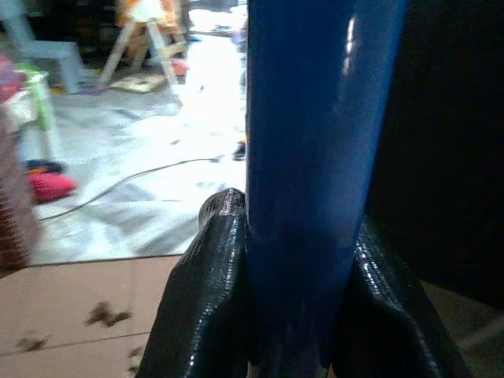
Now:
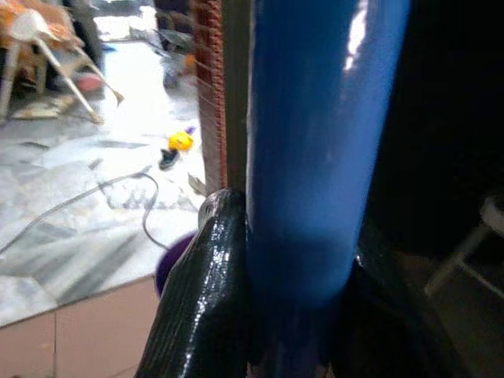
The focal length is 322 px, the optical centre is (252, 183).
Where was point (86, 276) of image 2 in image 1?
[161, 237]
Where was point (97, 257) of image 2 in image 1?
[171, 224]
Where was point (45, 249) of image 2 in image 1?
[130, 206]
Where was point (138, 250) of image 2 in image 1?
hidden
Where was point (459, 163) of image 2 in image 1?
out of view
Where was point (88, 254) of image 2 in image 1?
[164, 219]
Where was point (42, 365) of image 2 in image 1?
[121, 300]
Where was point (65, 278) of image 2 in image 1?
[144, 235]
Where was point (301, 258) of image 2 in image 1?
on the gripper
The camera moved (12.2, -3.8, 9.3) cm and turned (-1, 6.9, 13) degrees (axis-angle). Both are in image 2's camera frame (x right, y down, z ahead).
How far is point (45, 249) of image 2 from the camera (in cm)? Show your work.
Match in image 1: (130, 206)
Lens distortion: small
Corrected for the turn = (130, 206) rotated by (1, -6.9, -13) degrees = (92, 234)
Shift in x = 92 − 45 = 47 px
Pixels from centre = 92 − 252 = -160 px
Depth = (focal length × move right − pixels from centre × move ahead) ÷ shift = (322 × 12.2 − (-160) × 9.3) ÷ 47 = (3928.4 − (-1488)) ÷ 47 = 5416.4 ÷ 47 = 115.2 cm
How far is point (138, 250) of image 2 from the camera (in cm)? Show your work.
Match in image 1: hidden, so can't triangulate
Estimated depth ≈ 113.9 cm
